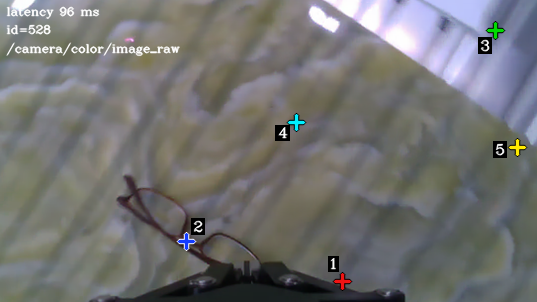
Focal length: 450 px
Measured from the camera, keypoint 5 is 35.4 cm away.
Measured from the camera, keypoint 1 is 35.9 cm away.
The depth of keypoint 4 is 35.2 cm.
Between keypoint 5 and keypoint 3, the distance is 9.2 cm.
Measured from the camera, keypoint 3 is 35.1 cm away.
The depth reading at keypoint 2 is 35.7 cm.
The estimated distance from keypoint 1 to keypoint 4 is 13.2 cm.
